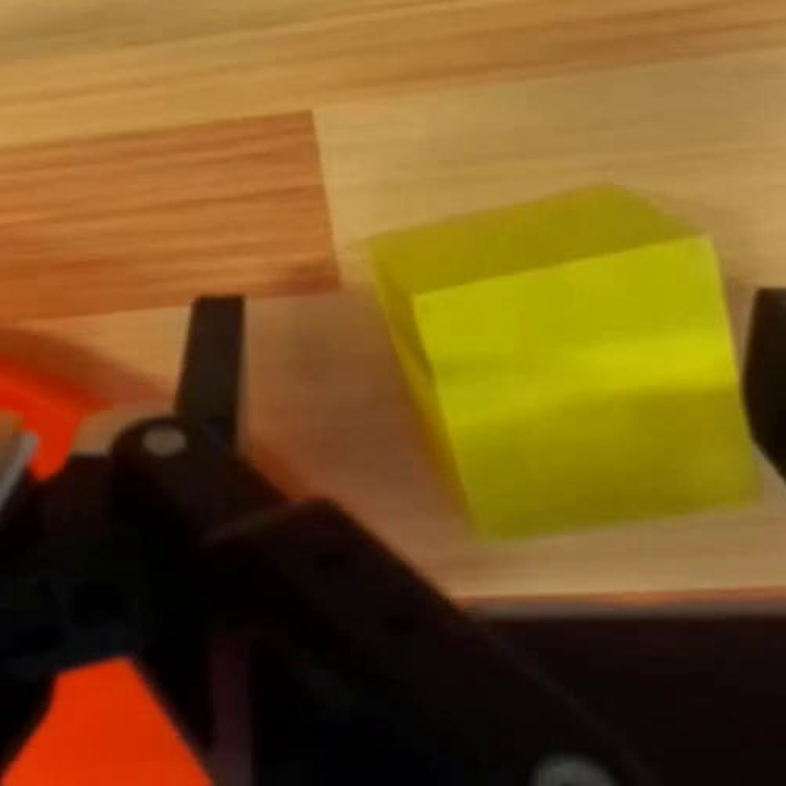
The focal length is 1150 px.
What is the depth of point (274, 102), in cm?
17.4
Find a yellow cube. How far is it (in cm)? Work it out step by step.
Position in the image: (553, 295)
Edges: (531, 202), (599, 523)
Size in pixels = √((599 - 531)² + (523 - 202)²) = 328 px
Real size ≈ 4.7 cm
Distance from the camera = focal length × real size / size in pixels = 1150 × 4.7 / 328 = 16.5 cm
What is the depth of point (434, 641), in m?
0.08
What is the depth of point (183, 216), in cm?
18.3
